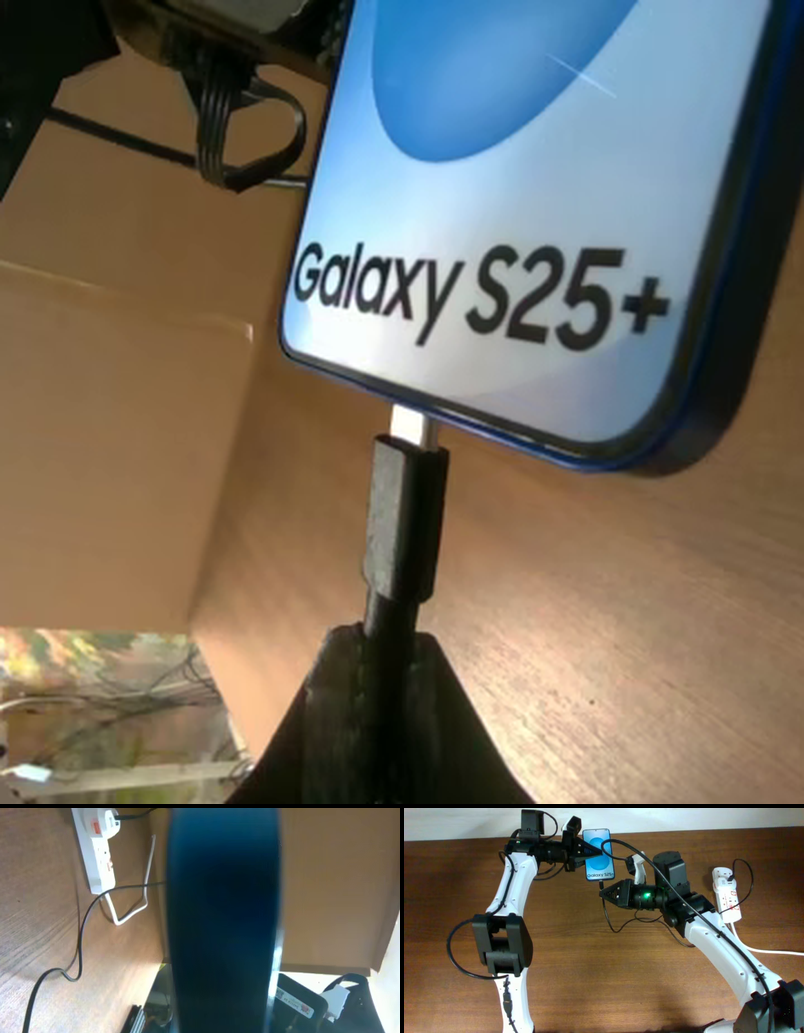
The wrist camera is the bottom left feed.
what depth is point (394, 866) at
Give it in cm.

75.8 centimetres

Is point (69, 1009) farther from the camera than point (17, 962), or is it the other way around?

Point (69, 1009)

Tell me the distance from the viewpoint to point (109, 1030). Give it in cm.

60.0 centimetres

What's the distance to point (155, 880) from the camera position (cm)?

91.0 centimetres

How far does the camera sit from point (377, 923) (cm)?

84.1 centimetres

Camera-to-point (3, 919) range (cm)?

34.0 centimetres

